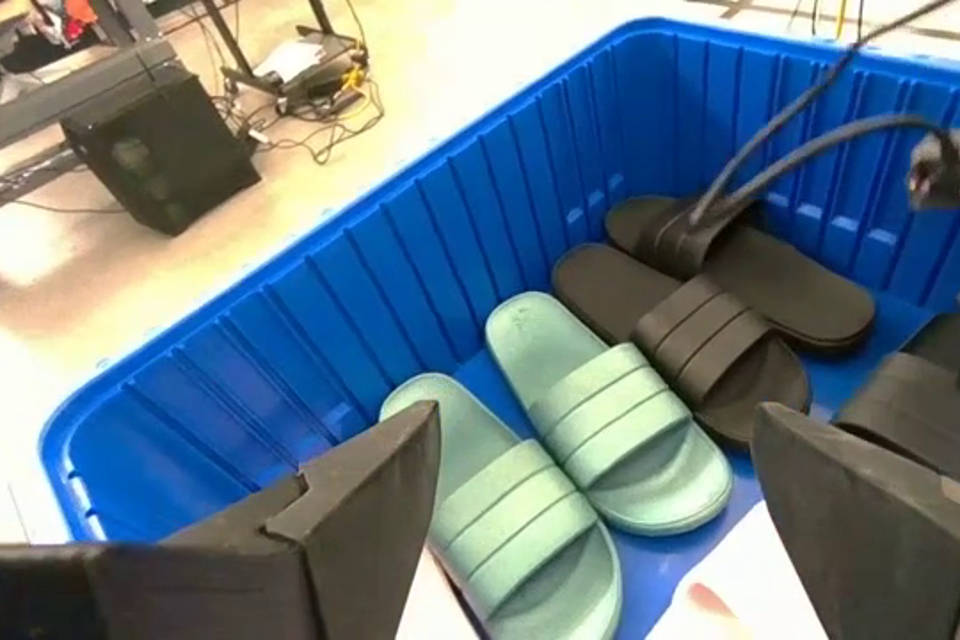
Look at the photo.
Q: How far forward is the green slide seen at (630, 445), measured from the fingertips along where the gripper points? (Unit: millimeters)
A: 245
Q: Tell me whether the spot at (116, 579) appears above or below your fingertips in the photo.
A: below
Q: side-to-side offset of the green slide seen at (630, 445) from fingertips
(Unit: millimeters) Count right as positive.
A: 47
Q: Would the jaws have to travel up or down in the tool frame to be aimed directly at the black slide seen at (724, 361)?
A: down
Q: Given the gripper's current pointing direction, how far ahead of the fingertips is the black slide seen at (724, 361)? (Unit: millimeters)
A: 296
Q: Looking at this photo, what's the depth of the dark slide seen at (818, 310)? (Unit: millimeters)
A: 478
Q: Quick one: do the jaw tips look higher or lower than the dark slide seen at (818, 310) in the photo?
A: lower
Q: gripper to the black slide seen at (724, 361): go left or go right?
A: right
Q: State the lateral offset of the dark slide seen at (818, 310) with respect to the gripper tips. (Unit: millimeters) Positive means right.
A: 216
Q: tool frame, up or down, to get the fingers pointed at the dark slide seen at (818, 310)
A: down
